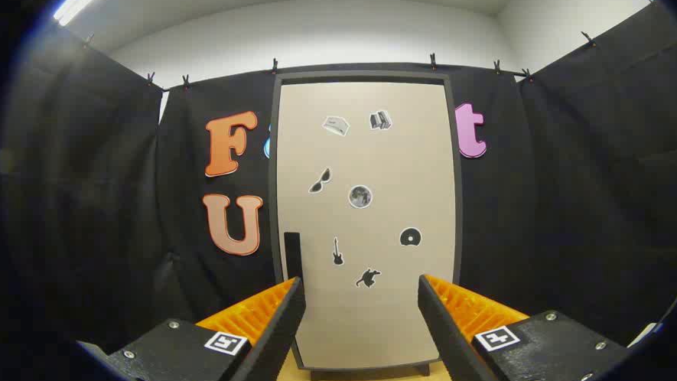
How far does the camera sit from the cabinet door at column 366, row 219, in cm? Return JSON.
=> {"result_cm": 46.7}
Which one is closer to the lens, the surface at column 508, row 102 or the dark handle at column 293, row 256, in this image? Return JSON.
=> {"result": "dark handle at column 293, row 256"}
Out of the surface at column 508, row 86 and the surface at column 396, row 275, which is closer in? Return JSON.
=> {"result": "surface at column 396, row 275"}
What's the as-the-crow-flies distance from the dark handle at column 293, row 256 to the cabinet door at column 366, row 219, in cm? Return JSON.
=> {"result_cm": 16.3}
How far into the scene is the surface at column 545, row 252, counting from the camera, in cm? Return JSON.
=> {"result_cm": 83.3}
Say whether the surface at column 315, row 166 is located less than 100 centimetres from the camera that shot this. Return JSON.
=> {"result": true}
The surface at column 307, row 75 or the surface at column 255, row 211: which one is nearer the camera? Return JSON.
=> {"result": "surface at column 307, row 75"}
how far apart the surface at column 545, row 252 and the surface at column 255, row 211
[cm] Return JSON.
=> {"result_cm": 133.7}
